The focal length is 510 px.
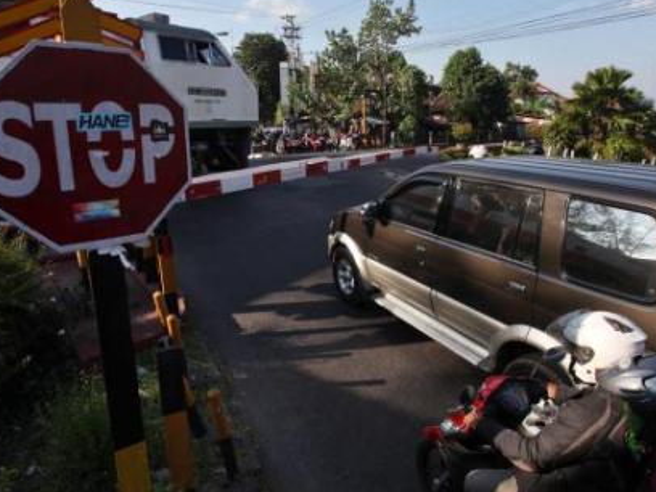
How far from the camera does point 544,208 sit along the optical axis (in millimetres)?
3256

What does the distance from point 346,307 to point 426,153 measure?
574 inches

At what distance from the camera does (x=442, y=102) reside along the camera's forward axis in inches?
1523

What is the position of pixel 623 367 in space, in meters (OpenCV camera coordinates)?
(1.10, 0.45, 1.88)

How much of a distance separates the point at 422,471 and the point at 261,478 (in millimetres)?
965

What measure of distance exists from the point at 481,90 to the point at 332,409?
31934mm

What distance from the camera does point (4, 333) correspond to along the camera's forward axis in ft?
12.0

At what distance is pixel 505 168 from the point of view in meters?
3.78

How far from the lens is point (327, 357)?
4.60m

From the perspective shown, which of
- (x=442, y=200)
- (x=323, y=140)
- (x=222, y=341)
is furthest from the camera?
(x=323, y=140)

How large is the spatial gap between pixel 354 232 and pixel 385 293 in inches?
30.5

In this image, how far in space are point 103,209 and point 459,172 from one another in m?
2.96

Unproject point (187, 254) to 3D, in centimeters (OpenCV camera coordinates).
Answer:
(-200, 12, 745)

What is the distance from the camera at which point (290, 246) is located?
7.86 m

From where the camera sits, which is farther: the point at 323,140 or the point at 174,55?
the point at 323,140

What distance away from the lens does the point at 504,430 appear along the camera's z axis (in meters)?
2.32

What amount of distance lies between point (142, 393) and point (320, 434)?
4.38 feet

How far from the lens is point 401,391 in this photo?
160 inches

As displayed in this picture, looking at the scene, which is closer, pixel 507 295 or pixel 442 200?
pixel 507 295

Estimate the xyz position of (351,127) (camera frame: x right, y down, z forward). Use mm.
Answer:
(1537, -7632, 32625)

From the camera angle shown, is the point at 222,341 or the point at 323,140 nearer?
the point at 222,341

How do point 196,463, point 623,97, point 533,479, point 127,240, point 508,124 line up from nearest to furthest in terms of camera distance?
point 127,240 → point 533,479 → point 196,463 → point 623,97 → point 508,124

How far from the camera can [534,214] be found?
3330 mm
